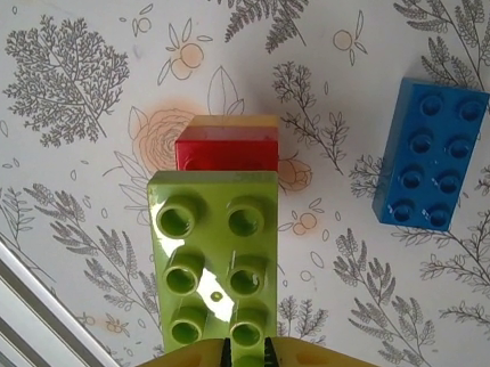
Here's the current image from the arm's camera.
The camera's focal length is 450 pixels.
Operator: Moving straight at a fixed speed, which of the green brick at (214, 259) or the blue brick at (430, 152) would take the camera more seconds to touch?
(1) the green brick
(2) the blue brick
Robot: 2
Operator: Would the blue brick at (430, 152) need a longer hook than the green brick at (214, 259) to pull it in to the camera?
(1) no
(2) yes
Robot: 2
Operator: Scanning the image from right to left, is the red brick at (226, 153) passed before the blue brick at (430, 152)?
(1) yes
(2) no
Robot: 2
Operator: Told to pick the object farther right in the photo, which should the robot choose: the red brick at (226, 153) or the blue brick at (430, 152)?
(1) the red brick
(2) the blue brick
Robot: 2
